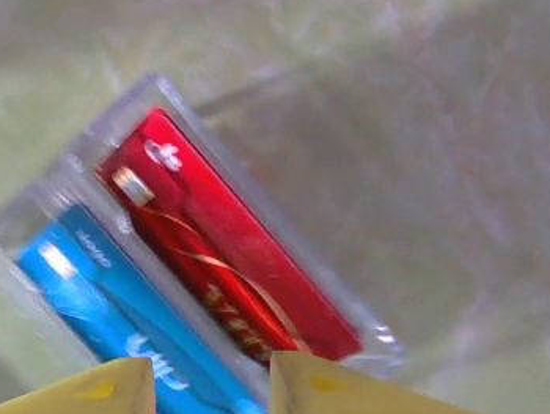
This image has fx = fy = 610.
True or false: from the camera, it is false that the red card located at (x=228, y=238) is right of the blue card located at (x=126, y=325)?

False

If you trim the photo inward from its right edge, which gets cut off first, the blue card located at (x=126, y=325) or the red card located at (x=228, y=238)?

The red card

